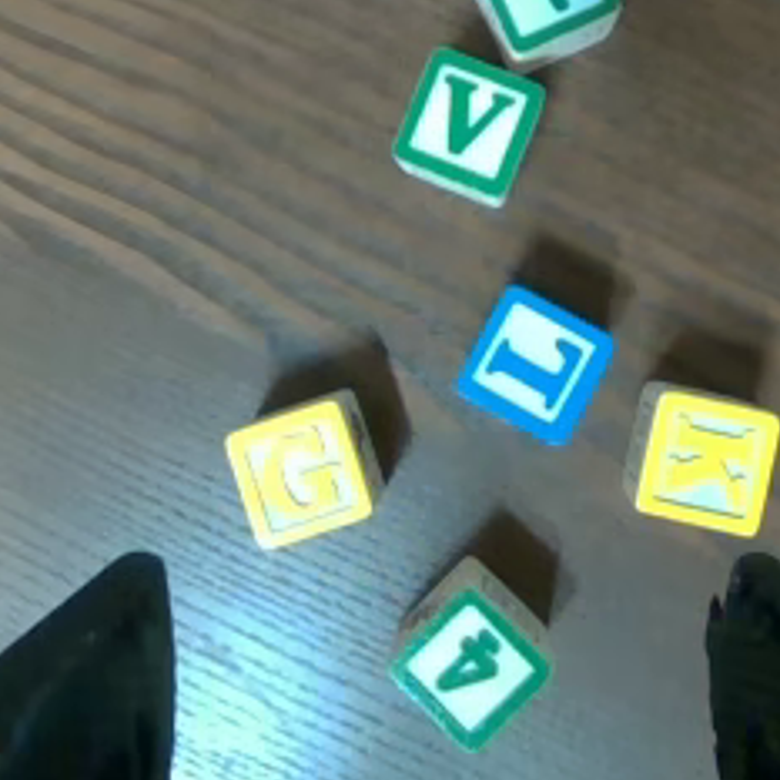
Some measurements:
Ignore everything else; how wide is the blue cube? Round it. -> 3 centimeters.
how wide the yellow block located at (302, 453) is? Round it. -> 3 centimeters.
